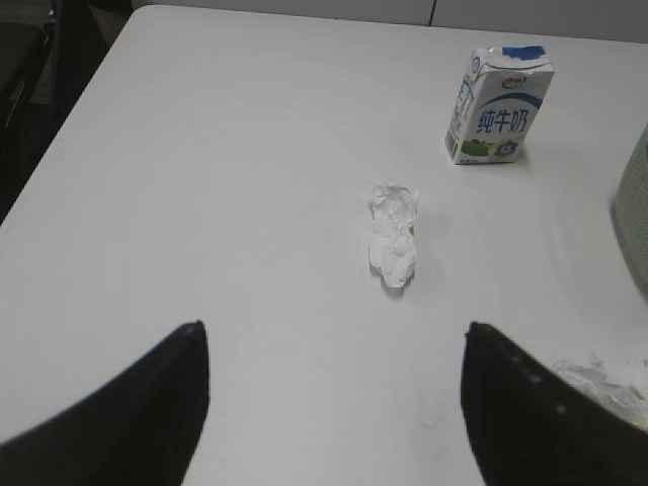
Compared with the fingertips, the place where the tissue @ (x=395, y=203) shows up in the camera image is higher.
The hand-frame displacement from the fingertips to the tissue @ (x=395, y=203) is 6 cm right, 6 cm down and 30 cm forward.
